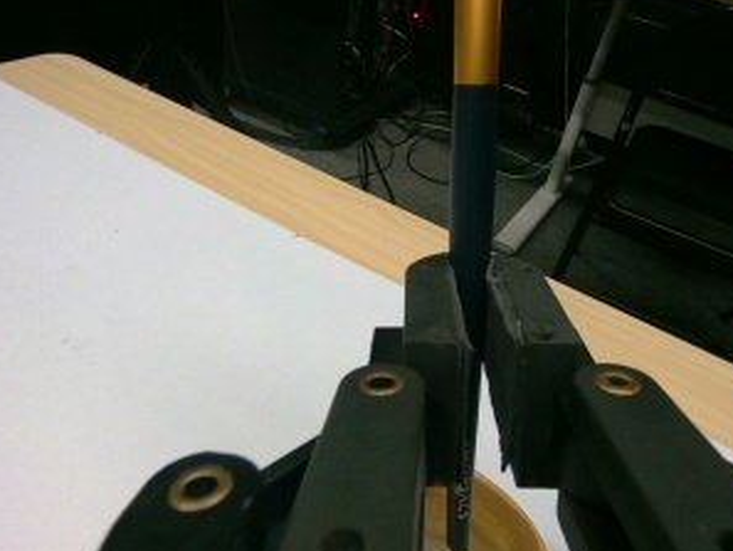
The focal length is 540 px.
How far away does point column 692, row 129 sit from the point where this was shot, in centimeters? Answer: Close to 126.2 cm.
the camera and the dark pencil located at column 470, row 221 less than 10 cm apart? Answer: Yes.
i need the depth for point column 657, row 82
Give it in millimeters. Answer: It's about 801 mm away.
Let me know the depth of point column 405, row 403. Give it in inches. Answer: 2.5 in.
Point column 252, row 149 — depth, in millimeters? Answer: Its depth is about 491 mm.
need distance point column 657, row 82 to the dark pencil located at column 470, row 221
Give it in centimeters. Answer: Just about 89.7 cm.
